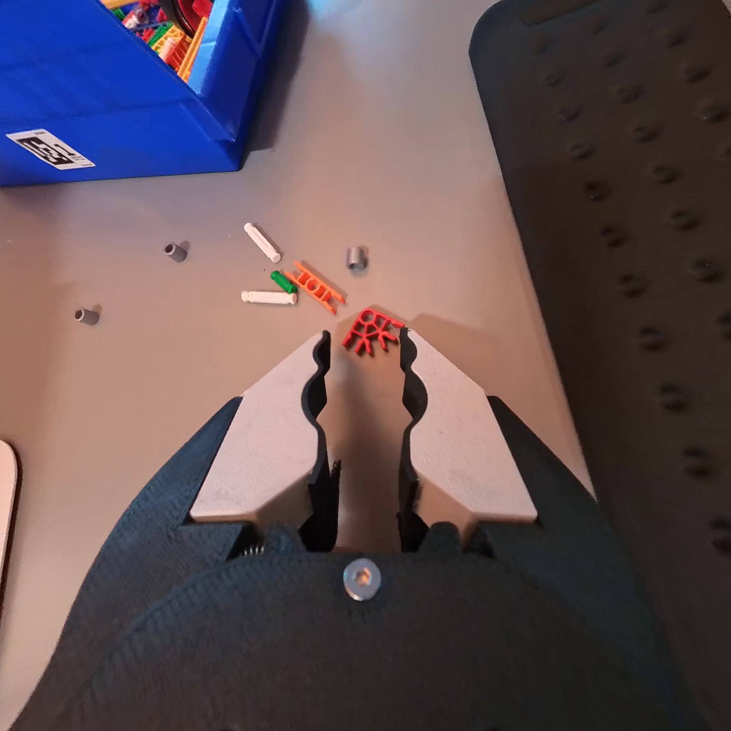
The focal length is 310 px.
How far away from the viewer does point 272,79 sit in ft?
0.716

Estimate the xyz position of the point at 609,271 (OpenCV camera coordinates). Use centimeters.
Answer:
(9.6, -3.7, 12.0)

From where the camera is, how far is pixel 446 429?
0.082m

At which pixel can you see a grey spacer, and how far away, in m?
(357, 258), 0.161 m

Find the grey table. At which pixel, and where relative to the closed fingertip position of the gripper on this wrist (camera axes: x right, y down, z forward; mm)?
[395, 158], offset (17, -105, 27)

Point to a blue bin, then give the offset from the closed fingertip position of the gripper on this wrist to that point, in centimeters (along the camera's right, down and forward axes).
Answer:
(118, 118), offset (-14.0, -12.4, 2.2)

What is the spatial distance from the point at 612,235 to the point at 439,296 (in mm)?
71

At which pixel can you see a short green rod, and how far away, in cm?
[283,281], 17.2 cm

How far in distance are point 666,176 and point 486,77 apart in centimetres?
10.3

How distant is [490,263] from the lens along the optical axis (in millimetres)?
151

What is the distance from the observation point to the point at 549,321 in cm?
13.4

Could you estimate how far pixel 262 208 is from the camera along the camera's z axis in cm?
19.5

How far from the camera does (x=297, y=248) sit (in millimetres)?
182

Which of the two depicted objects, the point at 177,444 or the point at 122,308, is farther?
the point at 122,308

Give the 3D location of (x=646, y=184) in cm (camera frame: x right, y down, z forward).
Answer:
(11.2, -7.2, 12.3)

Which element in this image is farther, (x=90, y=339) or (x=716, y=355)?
(x=90, y=339)

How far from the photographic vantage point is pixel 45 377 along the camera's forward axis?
209 millimetres

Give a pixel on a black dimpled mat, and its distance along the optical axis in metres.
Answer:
(632, 237), 0.120 metres

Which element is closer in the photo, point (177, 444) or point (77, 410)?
point (177, 444)

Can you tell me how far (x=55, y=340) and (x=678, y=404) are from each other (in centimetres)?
34.4

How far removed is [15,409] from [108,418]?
8.4 cm

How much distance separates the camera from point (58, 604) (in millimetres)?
168
